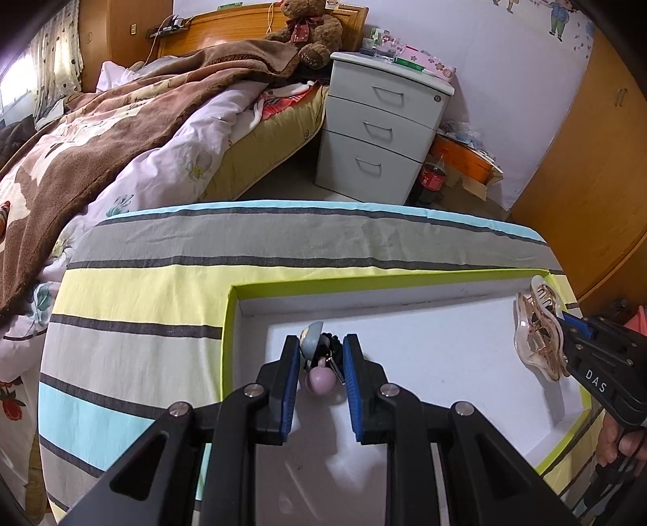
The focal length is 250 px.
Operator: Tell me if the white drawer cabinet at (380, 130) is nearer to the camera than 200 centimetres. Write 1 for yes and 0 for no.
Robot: 1
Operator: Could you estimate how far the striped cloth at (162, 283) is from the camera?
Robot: From the viewpoint of this photo, the striped cloth at (162, 283) is 14.6 centimetres away.
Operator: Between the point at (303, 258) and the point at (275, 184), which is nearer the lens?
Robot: Out of the point at (275, 184) and the point at (303, 258), closest to the camera is the point at (303, 258).
